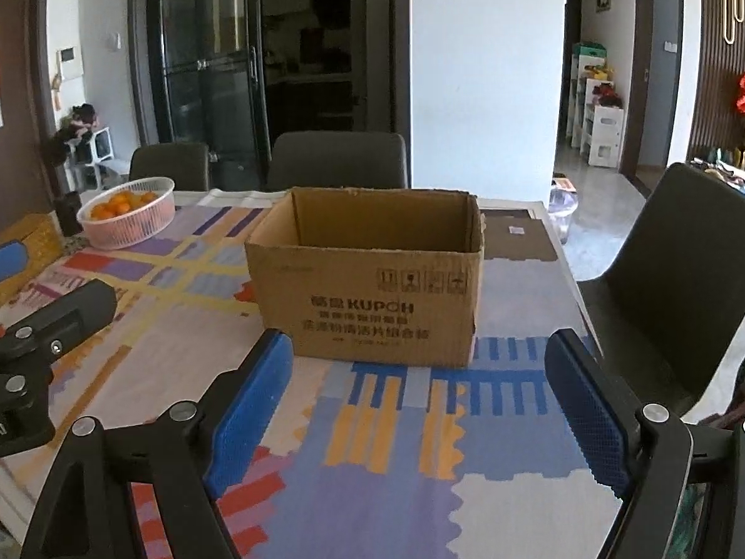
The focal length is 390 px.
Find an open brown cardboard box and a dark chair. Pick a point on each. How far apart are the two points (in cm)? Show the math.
Open brown cardboard box: pixel (369, 288), depth ~ 35.5 cm
Dark chair: pixel (689, 283), depth ~ 61.4 cm
Difference across the image ~ 57.7 cm
Depth difference = 61.4 - 35.5 = 25.9 cm
Distance = sqrt(difference across the image**2 + depth difference**2) = sqrt(57.7**2 + 25.9**2) = 63.2 cm
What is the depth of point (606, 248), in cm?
209.0
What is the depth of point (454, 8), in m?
1.297
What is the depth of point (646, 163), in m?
3.199
